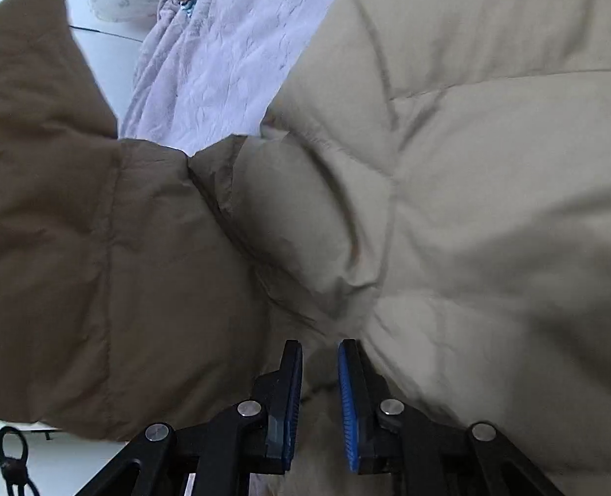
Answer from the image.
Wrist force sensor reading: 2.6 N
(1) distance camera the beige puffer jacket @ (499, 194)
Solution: 0.06 m
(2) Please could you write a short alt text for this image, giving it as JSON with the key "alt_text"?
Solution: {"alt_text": "Robot gripper above quilted tan fabric, with a pale lavender cloth in the background"}
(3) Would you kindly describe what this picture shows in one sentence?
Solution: A black two-fingered gripper with blue inner pads is held over a large piece of quilted brownish-beige fabric, with a pale lavender cloth behind it.
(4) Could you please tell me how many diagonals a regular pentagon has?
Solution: A regular pentagon has five diagonals.
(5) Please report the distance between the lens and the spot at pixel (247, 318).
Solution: 0.13 m
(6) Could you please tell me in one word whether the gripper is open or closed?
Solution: Open
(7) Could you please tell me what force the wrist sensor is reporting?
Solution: 2.6 N
